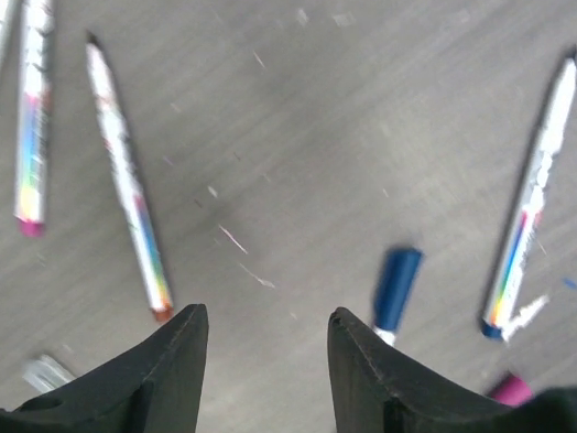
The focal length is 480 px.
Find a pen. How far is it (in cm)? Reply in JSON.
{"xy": [550, 136], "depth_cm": 21.1}
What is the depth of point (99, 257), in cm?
23.6
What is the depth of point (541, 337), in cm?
24.1
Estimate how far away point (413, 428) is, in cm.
6.0
